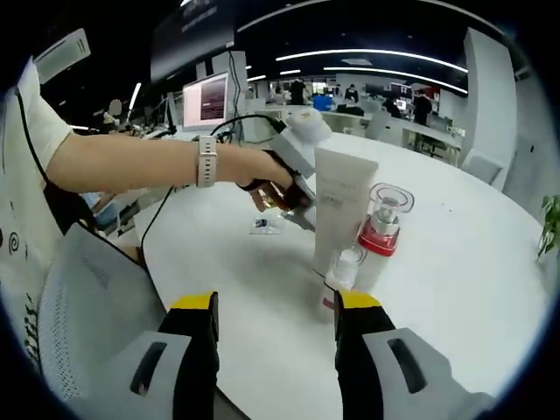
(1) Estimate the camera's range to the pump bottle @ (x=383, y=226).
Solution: roughly 13.6 cm
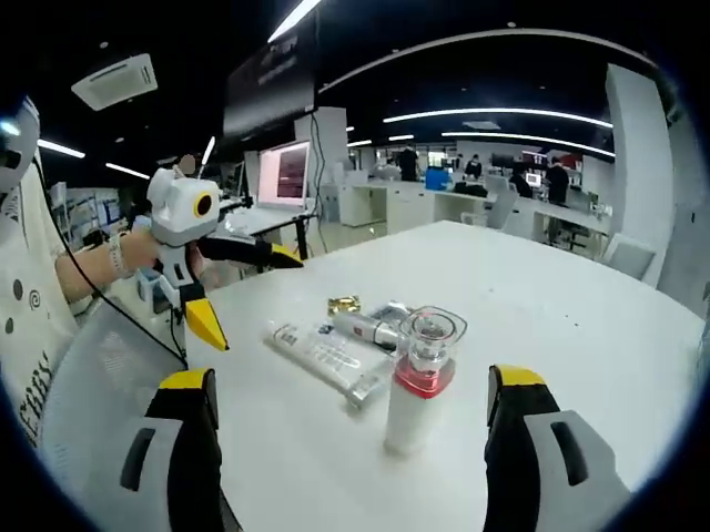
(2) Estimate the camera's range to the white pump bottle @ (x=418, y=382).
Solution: roughly 13.9 cm
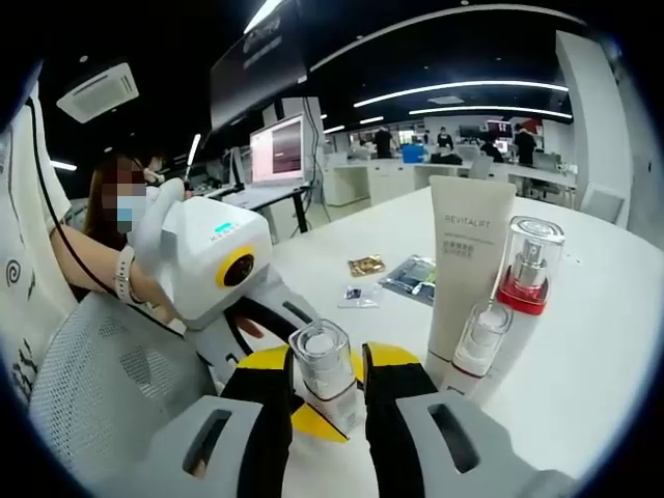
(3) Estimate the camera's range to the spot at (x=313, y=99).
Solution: roughly 402.6 cm
